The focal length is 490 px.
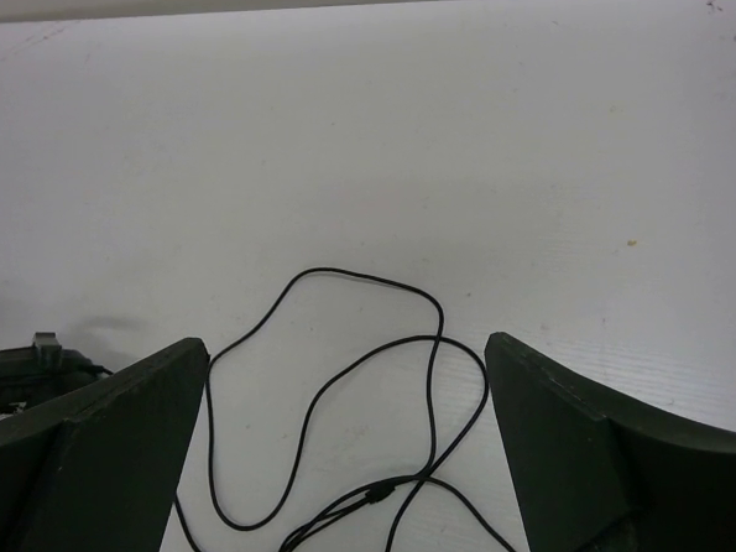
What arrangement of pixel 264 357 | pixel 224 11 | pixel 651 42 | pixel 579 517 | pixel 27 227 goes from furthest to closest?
pixel 224 11 → pixel 27 227 → pixel 651 42 → pixel 264 357 → pixel 579 517

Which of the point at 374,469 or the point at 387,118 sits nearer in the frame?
the point at 374,469

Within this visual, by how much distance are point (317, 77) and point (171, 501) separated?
0.478 meters

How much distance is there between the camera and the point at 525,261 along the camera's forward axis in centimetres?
38.9

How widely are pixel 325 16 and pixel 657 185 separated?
1.276ft

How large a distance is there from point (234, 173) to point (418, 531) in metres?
0.363

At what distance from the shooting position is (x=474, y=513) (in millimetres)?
326

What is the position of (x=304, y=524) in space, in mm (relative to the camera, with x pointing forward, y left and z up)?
(350, 46, -180)

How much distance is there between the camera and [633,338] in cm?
34.9

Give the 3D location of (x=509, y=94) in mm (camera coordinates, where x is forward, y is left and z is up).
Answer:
(455, -131, 168)

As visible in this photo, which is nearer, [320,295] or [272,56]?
[320,295]

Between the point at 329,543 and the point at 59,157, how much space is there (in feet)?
1.687

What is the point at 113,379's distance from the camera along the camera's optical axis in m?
0.106

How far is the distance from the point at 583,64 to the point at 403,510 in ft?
1.350

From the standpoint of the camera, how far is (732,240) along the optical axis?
36.0 centimetres

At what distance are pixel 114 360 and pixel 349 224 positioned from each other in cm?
24.7

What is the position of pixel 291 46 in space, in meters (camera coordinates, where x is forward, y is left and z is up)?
(0.544, 0.085, 0.256)

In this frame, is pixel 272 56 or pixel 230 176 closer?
pixel 230 176

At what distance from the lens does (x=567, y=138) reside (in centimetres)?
42.3

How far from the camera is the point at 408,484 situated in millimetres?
344

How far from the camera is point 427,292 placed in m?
0.397

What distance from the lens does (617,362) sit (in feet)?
1.133

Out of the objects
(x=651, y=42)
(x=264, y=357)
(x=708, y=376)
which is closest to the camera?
(x=708, y=376)
